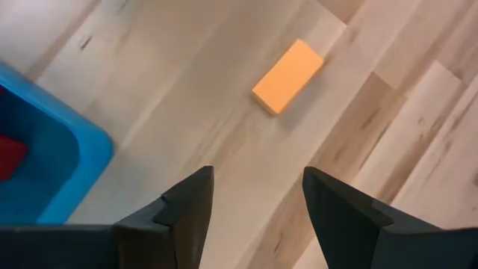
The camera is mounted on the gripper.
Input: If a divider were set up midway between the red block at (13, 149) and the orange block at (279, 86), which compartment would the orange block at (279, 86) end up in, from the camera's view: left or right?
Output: Right
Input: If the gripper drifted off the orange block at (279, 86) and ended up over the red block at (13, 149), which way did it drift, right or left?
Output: Left
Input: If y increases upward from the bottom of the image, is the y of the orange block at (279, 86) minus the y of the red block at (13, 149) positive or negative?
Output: Positive
